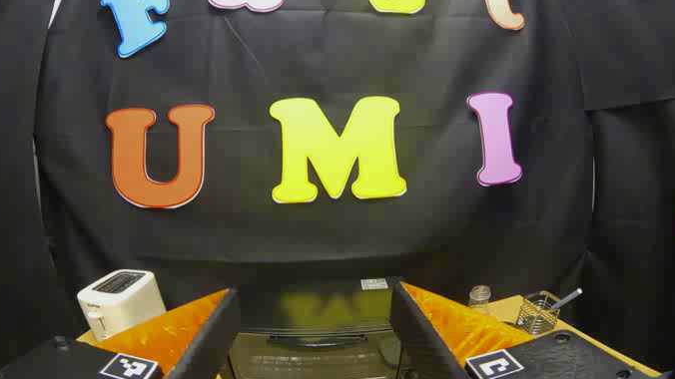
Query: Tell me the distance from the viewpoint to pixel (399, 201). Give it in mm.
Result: 771 mm
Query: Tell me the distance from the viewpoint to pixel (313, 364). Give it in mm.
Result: 426 mm
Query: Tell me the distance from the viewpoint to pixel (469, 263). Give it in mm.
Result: 804 mm
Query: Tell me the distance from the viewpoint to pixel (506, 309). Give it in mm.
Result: 645 mm
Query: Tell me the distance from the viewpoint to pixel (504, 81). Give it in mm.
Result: 770 mm
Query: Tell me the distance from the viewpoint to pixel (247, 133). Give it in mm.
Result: 726 mm
